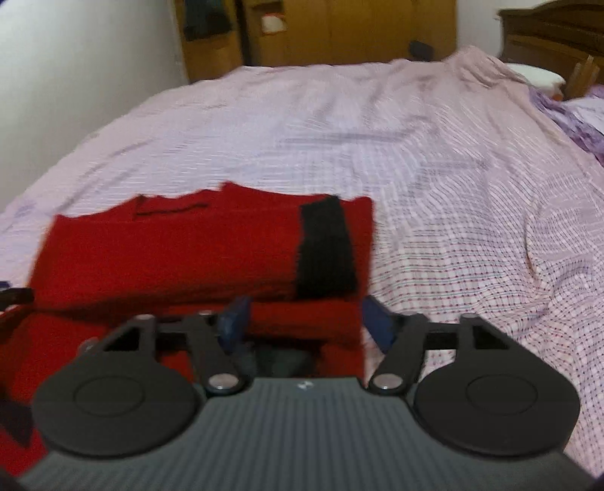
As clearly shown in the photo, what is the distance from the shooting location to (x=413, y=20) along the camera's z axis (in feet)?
6.228

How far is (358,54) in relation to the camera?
2.204m

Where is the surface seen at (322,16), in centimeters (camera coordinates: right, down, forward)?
(16.5, -198.7, 200.1)

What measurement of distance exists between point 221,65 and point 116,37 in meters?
1.342

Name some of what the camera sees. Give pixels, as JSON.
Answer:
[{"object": "black band", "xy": [326, 249]}, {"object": "white pillow", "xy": [535, 77]}]

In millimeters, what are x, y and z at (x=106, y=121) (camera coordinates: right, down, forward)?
(-1792, -1023, 1933)

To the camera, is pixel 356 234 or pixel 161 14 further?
pixel 161 14

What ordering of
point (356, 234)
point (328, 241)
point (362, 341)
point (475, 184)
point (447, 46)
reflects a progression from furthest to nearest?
point (447, 46) > point (475, 184) > point (356, 234) > point (328, 241) > point (362, 341)

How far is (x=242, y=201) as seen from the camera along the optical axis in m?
0.313

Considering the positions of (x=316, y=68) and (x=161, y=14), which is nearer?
(x=316, y=68)

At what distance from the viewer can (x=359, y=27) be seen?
2022mm

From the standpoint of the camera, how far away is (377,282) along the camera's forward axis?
0.690 feet

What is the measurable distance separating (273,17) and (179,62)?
1.469 meters

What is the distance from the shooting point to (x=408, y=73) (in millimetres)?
939

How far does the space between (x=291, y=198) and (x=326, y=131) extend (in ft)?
0.616

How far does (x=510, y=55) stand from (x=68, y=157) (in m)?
2.210

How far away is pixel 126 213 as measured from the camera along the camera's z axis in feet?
1.097

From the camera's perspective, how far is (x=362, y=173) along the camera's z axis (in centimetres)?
34.6
